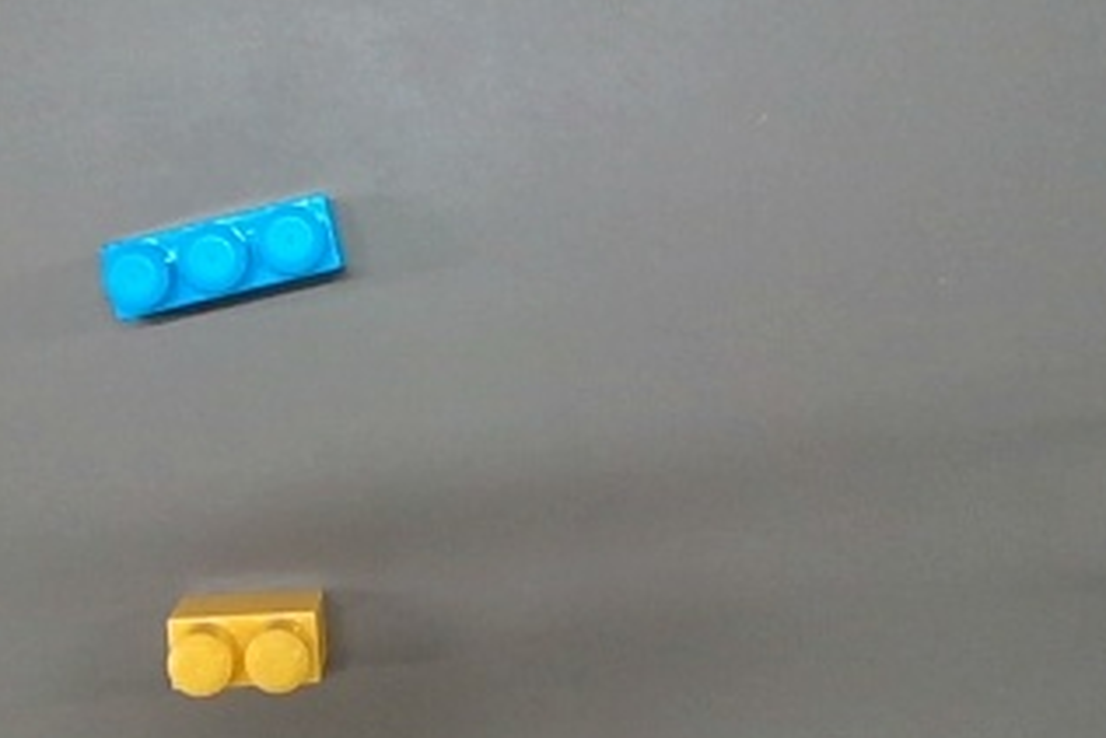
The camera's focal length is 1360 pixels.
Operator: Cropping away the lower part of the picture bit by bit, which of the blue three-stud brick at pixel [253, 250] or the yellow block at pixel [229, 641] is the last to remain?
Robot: the blue three-stud brick
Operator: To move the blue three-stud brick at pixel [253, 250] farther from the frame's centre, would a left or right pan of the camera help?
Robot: right
